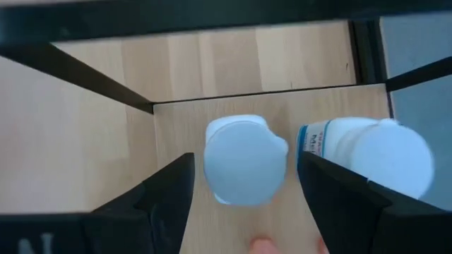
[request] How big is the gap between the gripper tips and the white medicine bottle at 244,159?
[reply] 5 mm
